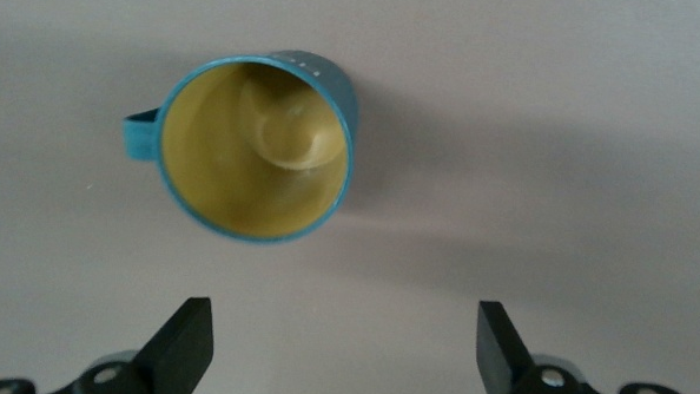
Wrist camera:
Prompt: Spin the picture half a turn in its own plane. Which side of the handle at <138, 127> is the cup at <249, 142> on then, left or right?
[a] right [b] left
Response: b

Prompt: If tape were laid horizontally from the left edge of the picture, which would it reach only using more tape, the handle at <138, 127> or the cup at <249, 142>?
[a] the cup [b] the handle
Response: a

